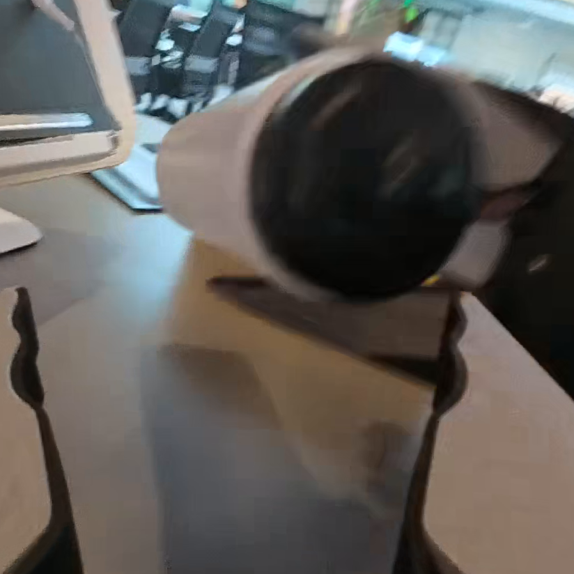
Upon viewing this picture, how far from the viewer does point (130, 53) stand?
283.1cm

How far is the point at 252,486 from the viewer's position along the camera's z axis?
257mm

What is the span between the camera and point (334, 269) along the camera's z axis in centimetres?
15.3

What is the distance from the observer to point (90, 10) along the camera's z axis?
1.330ft

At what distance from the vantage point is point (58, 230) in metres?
0.45

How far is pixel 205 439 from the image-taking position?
0.902ft

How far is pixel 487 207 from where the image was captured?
0.23 metres

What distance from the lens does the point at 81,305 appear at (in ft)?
1.16

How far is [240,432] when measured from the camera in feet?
0.95
